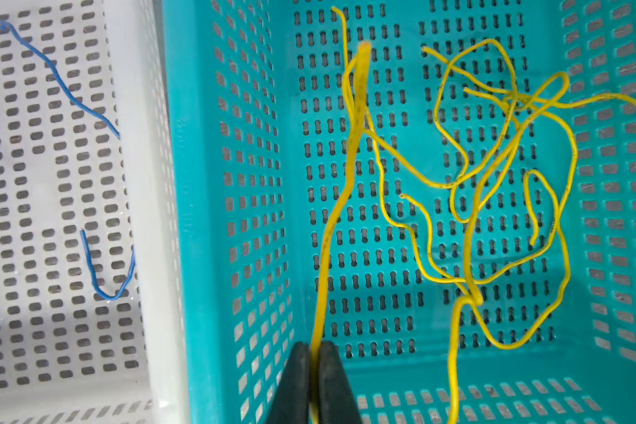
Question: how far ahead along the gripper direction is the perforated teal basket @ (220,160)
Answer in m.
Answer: 0.058

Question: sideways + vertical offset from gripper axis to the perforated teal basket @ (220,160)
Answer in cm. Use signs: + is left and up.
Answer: 3.7, 3.9

